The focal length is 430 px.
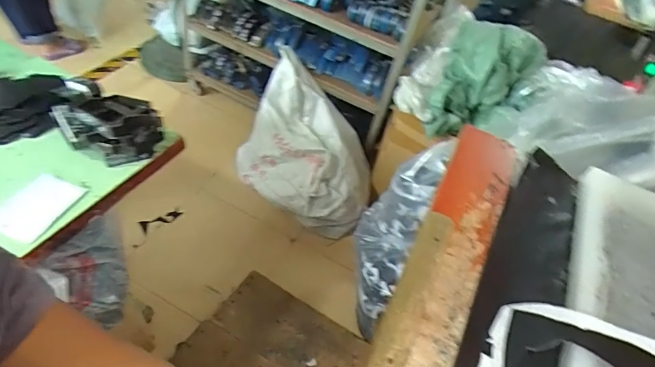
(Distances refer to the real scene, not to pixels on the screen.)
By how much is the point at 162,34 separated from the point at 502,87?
5.410ft

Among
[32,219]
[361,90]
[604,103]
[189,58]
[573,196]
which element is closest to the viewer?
[573,196]

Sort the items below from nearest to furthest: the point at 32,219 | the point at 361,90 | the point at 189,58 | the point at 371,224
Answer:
the point at 32,219 < the point at 371,224 < the point at 361,90 < the point at 189,58

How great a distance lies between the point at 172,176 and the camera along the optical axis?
1772mm

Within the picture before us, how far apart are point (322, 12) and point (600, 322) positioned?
1431mm

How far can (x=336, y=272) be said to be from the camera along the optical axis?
1770 mm

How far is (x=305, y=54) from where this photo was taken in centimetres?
191.0

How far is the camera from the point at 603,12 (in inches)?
57.09

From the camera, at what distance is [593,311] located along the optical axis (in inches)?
23.67

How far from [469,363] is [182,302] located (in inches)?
48.98

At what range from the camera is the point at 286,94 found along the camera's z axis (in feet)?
6.15

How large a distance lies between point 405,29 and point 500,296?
1.22m

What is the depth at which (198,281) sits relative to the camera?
1.69 m

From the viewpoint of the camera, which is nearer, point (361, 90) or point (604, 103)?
point (604, 103)

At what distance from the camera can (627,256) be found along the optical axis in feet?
2.22

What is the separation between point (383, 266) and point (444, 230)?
28.08 inches

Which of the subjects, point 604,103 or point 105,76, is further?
point 105,76

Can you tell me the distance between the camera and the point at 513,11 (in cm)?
250.9

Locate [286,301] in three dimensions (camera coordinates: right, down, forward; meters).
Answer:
(-0.144, 0.416, 1.491)

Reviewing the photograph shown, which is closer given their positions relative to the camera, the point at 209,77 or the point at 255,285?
the point at 255,285

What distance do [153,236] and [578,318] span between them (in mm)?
1474

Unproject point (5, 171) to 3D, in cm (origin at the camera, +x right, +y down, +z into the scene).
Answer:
(-66.3, -2.5, 87.5)

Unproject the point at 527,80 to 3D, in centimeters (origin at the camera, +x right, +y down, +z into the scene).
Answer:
(70.4, -36.4, 149.7)
